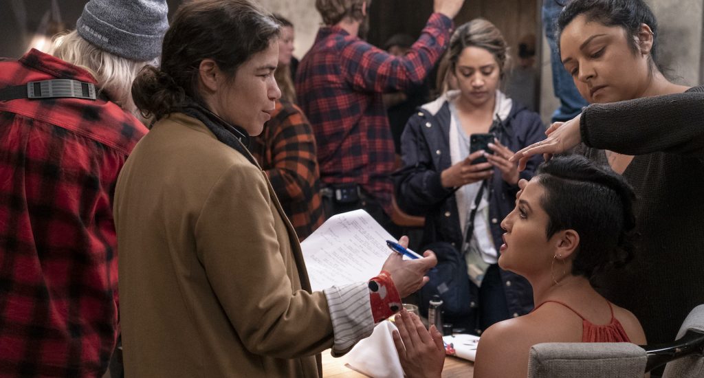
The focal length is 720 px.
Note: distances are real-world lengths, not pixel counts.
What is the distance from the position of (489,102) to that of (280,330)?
216cm

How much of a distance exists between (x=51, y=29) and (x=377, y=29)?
5.69 feet

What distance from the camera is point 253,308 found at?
1.37 m

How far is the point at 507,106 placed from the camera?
324 centimetres

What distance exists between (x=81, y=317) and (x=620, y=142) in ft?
4.74

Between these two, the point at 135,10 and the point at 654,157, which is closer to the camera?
the point at 654,157

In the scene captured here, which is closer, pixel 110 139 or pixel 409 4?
pixel 110 139

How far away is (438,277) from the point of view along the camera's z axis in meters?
2.92

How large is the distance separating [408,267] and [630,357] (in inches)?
20.1

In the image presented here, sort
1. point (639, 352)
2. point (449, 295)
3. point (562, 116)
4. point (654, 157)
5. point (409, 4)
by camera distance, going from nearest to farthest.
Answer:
point (639, 352), point (654, 157), point (449, 295), point (562, 116), point (409, 4)

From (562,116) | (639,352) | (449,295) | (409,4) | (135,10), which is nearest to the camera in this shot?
(639,352)

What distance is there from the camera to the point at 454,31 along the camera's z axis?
366 centimetres

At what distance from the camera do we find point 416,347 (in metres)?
1.75

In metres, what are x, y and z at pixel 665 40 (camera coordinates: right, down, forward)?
(1.34, -0.64, 3.09)

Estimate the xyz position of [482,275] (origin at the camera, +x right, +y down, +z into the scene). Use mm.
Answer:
(535, 357, 2969)

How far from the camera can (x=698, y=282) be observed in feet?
5.57

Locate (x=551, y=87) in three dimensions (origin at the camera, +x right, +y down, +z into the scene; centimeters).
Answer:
(104, -53, 377)

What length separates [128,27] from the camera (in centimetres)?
213

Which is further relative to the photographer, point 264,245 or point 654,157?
point 654,157

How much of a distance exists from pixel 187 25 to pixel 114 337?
1.00 meters

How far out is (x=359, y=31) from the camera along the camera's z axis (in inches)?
157

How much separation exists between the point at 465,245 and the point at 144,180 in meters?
1.82

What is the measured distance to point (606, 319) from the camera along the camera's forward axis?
1654mm
